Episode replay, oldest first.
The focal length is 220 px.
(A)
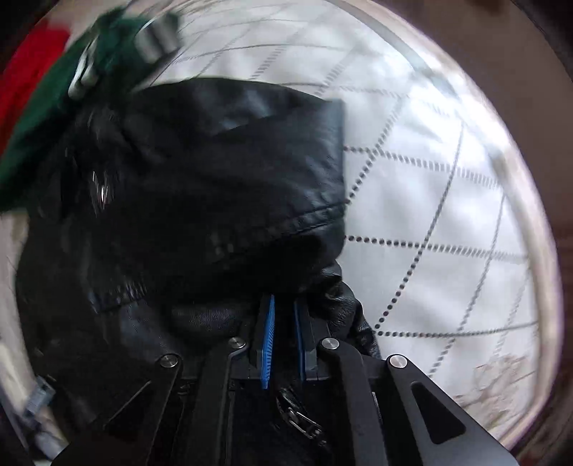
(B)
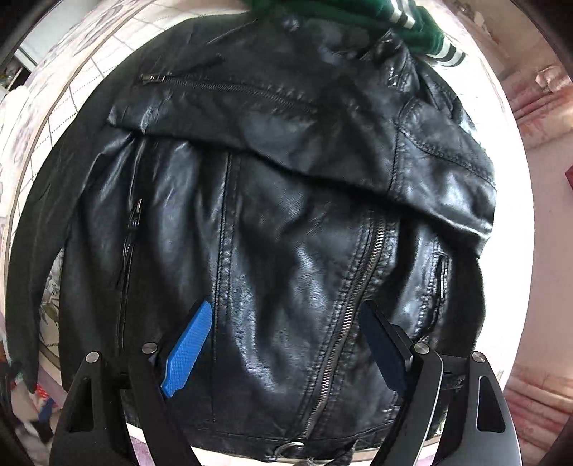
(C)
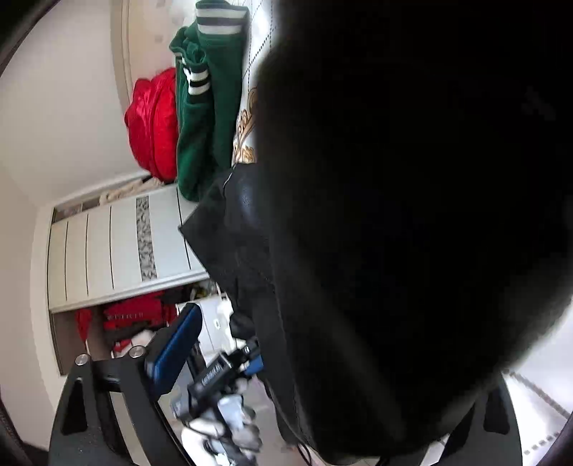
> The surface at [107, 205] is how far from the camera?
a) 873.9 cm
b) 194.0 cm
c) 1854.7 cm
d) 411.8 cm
b)
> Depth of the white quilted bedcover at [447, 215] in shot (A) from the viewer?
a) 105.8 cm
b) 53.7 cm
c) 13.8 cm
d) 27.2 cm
c)
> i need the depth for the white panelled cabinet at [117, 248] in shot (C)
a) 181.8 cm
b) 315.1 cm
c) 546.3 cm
a)
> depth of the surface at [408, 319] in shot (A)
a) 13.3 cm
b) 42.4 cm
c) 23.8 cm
a)
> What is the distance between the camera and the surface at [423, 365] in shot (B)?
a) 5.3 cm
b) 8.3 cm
a)
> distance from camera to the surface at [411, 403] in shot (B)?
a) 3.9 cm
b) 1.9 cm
a)
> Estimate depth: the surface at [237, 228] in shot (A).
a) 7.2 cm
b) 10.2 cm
b)
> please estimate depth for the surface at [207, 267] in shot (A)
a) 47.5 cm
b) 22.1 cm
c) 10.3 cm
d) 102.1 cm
c)
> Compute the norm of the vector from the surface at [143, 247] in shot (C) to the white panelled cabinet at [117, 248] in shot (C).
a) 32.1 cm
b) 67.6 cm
a)
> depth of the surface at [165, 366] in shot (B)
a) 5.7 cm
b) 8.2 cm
a)
